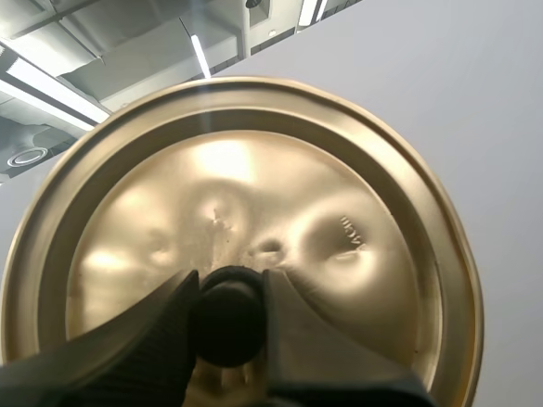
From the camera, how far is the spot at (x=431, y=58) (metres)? 0.337 metres from the camera.
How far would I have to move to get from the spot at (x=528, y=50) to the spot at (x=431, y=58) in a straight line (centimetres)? 8.9 centimetres
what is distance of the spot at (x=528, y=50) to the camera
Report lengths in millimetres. Its depth is about 332 millimetres.
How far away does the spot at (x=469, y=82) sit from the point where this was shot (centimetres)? Estimated at 33.3 centimetres.
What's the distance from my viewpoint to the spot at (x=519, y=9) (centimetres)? Roughly 33.6 centimetres from the viewpoint.
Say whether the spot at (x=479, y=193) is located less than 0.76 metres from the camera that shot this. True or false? True
